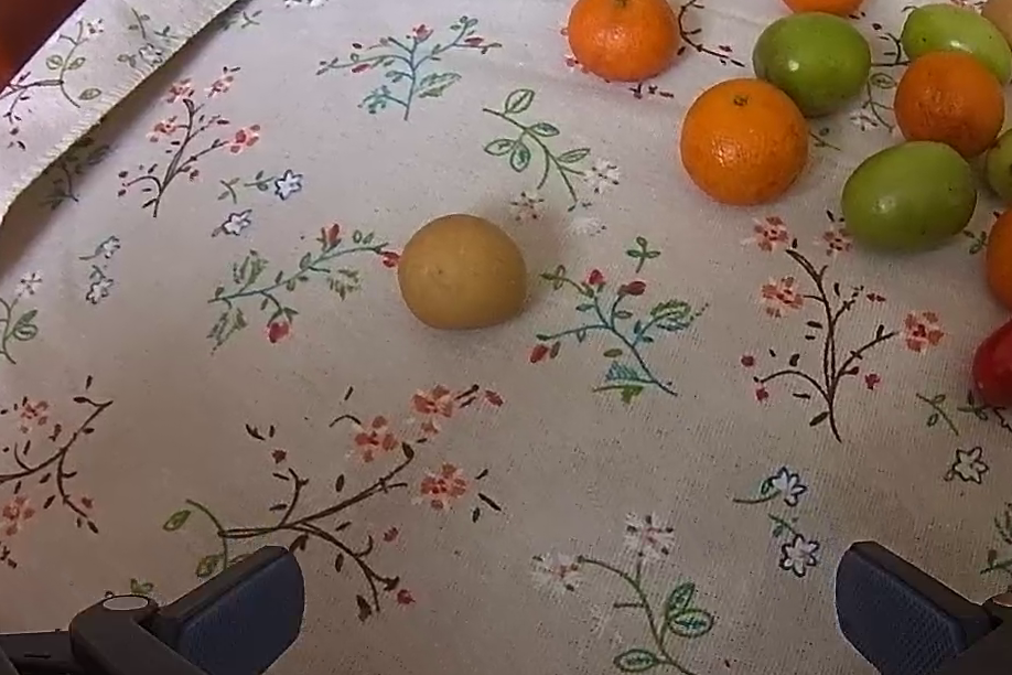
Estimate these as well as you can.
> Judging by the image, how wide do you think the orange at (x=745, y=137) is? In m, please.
0.033 meters
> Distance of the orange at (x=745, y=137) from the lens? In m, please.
0.196 meters
